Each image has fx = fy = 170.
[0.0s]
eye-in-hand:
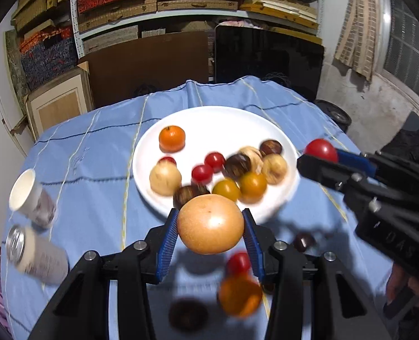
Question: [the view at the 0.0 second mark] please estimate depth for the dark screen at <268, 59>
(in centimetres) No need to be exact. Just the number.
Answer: 100

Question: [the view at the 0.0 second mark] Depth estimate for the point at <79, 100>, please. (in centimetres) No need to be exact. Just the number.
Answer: 83

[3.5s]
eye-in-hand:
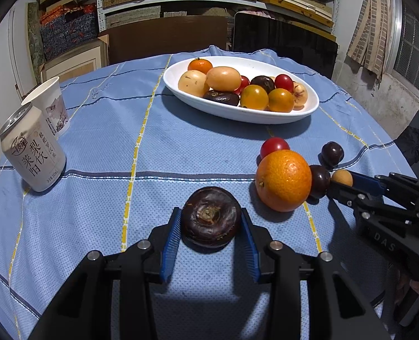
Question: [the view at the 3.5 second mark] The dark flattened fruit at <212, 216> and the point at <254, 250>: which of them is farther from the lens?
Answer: dark flattened fruit at <212, 216>

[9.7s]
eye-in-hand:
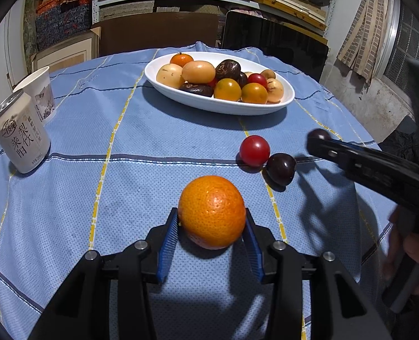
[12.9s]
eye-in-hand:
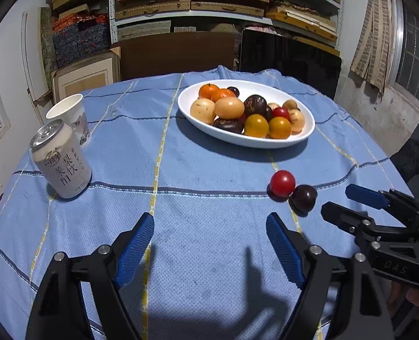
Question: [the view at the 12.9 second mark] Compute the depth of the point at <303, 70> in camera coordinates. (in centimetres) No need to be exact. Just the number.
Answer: 106

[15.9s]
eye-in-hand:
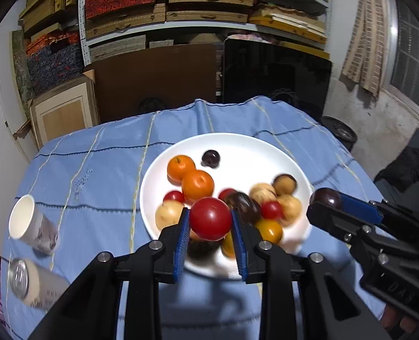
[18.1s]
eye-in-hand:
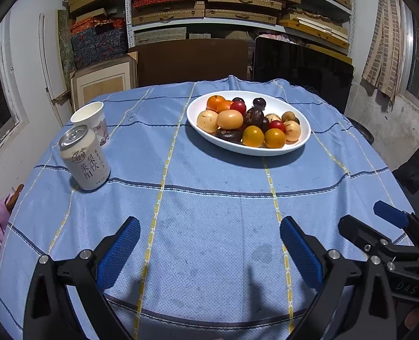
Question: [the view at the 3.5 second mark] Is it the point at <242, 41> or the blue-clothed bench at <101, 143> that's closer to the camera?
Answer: blue-clothed bench at <101, 143>

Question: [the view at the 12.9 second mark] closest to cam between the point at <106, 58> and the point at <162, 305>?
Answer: point at <162, 305>

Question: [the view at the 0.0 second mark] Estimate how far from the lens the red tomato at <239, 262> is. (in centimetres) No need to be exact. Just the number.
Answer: 16

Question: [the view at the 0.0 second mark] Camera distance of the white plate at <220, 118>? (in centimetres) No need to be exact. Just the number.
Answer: 34

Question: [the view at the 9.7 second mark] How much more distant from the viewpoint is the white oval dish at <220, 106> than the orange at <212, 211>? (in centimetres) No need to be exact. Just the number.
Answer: 9

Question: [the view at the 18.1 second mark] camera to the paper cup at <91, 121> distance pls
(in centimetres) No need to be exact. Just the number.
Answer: 24

